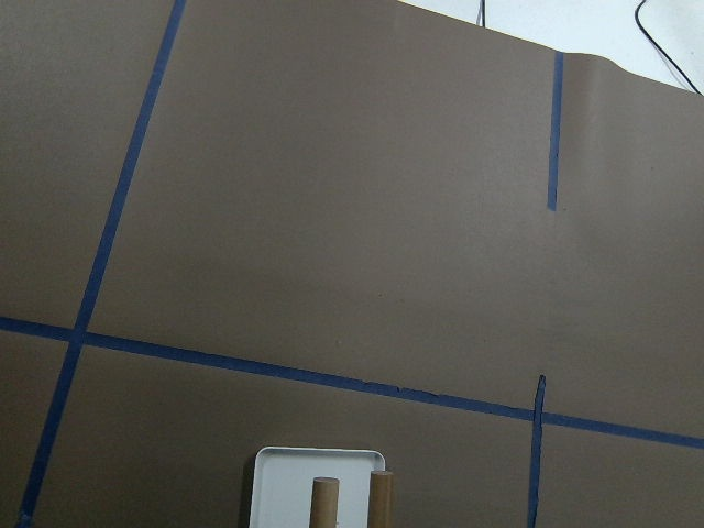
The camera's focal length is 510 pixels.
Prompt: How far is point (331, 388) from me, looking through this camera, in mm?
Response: roughly 434 millimeters

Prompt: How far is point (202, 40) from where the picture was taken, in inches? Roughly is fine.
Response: roughly 19 inches

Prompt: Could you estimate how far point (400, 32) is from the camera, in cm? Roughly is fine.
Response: roughly 53 centimeters

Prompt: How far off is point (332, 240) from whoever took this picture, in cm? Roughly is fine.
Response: roughly 47 centimeters

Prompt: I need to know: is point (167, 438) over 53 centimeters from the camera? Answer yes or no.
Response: no

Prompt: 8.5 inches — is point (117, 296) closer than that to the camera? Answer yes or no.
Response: no

